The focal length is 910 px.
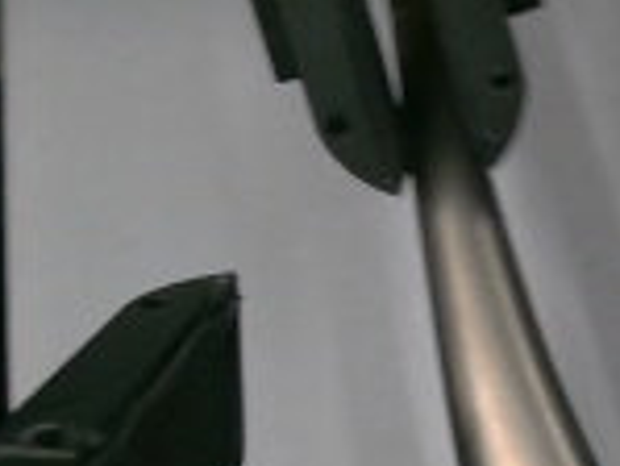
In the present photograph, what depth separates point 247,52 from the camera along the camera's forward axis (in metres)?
0.236

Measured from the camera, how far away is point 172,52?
24.3 centimetres

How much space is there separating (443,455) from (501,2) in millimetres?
91

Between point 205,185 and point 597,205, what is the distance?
0.091 meters

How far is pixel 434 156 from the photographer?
129 millimetres

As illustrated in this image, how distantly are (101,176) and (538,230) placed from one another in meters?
0.107

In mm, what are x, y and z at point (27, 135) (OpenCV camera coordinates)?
(-70, -24, 244)

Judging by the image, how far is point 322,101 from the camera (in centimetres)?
12.4

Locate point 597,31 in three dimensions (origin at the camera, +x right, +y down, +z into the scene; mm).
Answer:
(68, -48, 207)

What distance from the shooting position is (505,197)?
0.194 m

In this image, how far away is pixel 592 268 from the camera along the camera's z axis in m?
0.180

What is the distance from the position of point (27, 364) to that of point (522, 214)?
0.373 ft

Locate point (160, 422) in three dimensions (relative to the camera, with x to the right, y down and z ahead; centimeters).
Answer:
(-1.1, 1.5, 7.4)

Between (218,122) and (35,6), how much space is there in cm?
7.4

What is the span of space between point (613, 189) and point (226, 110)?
0.316ft

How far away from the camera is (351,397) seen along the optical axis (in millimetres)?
183

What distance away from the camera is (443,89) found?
0.129m

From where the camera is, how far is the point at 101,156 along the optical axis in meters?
0.233
